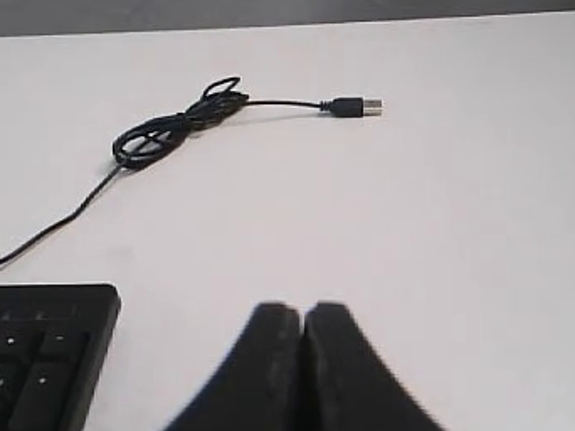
| depth reading for pixel [343, 12] | 116.0 centimetres |
| depth difference (pixel [360, 211] farther than pixel [535, 297]) | 6.5 centimetres |
| pixel [283, 233] z-depth | 44.6 centimetres |
| distance from camera to pixel [130, 307] | 40.2 centimetres |
| pixel [300, 5] observed depth | 115.5 centimetres |
| pixel [570, 41] distance from viewpoint | 62.8 centimetres |
